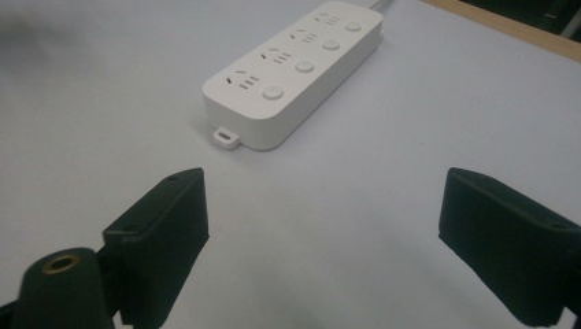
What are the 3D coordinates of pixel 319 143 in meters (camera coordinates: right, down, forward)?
(0.023, -0.017, 0.226)

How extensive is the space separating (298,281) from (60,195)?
0.537 feet

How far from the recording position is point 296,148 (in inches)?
8.72

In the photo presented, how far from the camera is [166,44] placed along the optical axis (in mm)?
316

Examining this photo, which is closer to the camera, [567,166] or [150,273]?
[150,273]

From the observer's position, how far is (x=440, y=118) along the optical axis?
0.244 meters

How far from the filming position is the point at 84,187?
0.198 meters

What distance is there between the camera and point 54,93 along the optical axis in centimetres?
25.9

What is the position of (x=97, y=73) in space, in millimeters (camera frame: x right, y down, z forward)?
(-182, -87, 280)

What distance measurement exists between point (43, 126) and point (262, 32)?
0.225 meters

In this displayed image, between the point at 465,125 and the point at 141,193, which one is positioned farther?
the point at 465,125

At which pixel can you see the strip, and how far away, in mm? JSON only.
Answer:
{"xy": [295, 70], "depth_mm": 229}

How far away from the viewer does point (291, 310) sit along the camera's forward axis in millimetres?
151

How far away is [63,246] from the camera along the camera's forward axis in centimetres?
17.1

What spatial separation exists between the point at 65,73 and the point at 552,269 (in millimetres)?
362

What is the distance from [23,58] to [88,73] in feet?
0.253

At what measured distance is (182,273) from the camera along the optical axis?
79 millimetres
